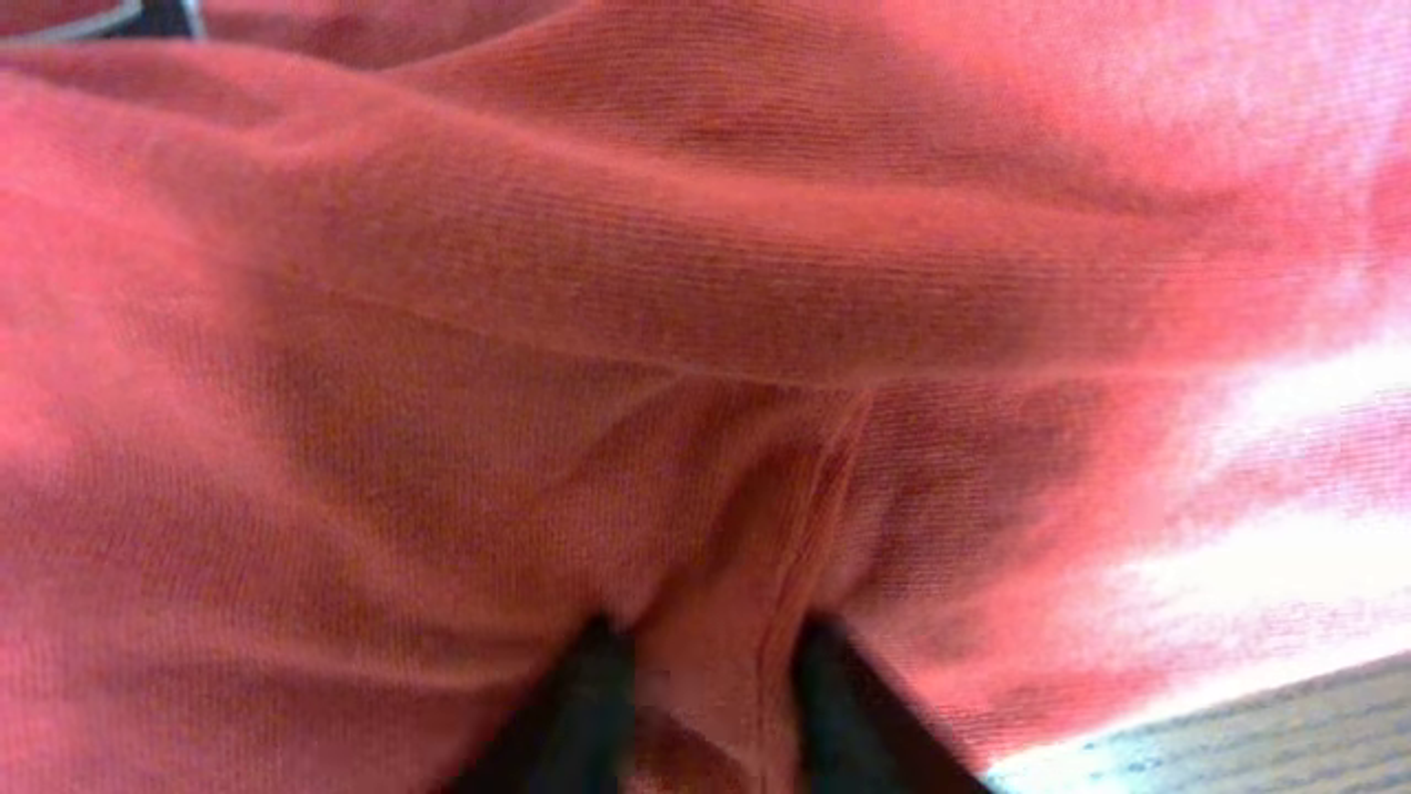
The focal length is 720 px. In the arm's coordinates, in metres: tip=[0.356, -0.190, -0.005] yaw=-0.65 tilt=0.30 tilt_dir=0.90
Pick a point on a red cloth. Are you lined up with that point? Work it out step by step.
Red cloth: pixel (620, 232)
Spot straight below the gripper: (704, 648)
Error right in the image ~ -0.010 m
Error up in the image ~ 0.054 m
Image right, in the arm's axes = (cos(yaw), sin(yaw)) = (cos(-0.65), sin(-0.65)) = (0.796, -0.605)
Image up, in the arm's axes = (-sin(yaw), cos(yaw)) = (0.605, 0.796)
Move = error right * image right + error up * image up = -0.010 * (0.796, -0.605) + 0.054 * (0.605, 0.796) = (0.025, 0.049) m
Goal = tip + move = (0.356, -0.190) + (0.025, 0.049) = (0.381, -0.141) m
Length of the move = sqrt(0.025**2 + 0.049**2) = 0.055 m
Lined up (within 0.02 m)? 0.055 >= 0.02, so no
